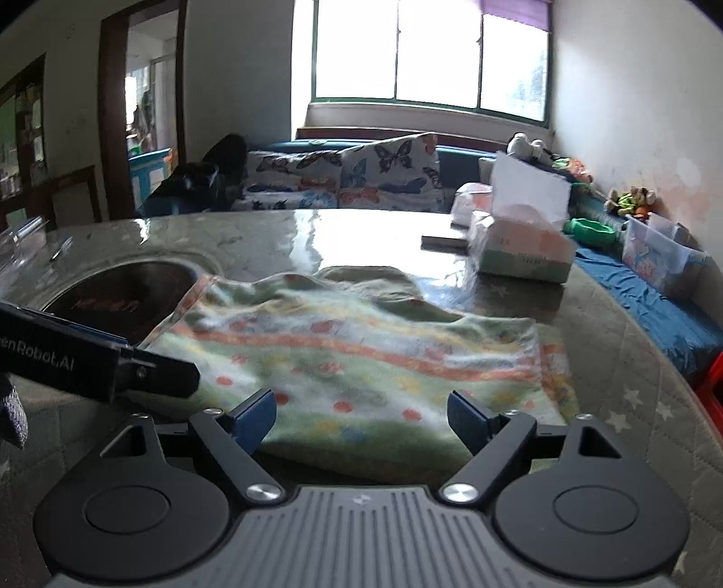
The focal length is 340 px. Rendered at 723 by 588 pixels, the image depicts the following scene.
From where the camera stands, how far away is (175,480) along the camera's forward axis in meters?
0.05

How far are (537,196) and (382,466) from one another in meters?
0.38

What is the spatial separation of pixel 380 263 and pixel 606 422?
0.29 metres

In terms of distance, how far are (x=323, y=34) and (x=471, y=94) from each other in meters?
1.36

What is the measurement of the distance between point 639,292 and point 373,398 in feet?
4.71

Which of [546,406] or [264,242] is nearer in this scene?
[546,406]

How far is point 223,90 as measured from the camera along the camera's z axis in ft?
5.59

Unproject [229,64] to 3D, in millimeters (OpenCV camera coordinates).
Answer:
(-868, -1629, 1611)

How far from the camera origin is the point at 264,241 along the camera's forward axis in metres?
0.45

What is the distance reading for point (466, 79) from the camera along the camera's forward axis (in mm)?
2228

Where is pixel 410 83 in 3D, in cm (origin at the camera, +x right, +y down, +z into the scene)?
(40.0, -191.7, 229.3)

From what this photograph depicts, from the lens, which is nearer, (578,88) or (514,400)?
(514,400)

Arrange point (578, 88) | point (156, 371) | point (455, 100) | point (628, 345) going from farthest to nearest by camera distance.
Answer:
point (455, 100), point (578, 88), point (628, 345), point (156, 371)

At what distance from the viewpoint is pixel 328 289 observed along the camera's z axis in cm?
27.9

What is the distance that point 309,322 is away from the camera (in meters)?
0.23

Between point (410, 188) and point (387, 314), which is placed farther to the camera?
point (410, 188)

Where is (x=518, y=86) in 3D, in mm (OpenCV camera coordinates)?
(1371, -2002, 2200)

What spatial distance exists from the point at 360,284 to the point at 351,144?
1839 millimetres

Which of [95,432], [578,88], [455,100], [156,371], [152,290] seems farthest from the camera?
[455,100]

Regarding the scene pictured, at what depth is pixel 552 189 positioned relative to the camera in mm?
361

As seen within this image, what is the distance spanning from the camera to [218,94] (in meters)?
1.72

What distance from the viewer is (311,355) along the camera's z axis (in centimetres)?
20.3

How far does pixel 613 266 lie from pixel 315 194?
1.59 meters
